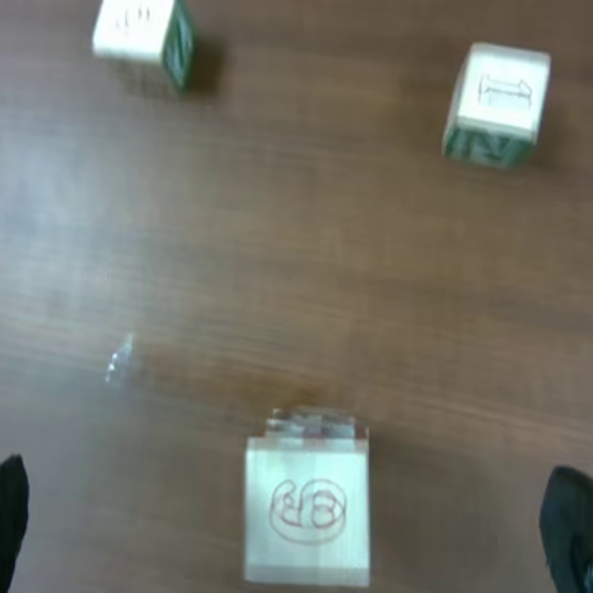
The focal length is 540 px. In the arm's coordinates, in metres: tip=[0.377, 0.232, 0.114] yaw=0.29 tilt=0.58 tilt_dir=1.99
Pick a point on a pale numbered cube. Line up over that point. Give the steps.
Pale numbered cube: pixel (307, 471)
Spot straight below the gripper: (295, 461)
Error right in the image ≈ 0.003 m
Error up in the image ≈ -0.002 m
Image right, in the arm's axes = (cos(yaw), sin(yaw)) = (cos(0.29), sin(0.29)) = (0.958, 0.286)
Image up, in the arm's axes = (-sin(yaw), cos(yaw)) = (-0.286, 0.958)
Move = error right × image right + error up × image up = 0.003 × (0.958, 0.286) + (-0.002) × (-0.286, 0.958) = (0.003, -0.001) m
New position = tip + move = (0.377, 0.232) + (0.003, -0.001) = (0.380, 0.231) m
Distance to move = √(0.003² + (-0.001)²) = 0.003 m
Lined up to begin with (within 0.02 m)? 0.003 < 0.02, so yes
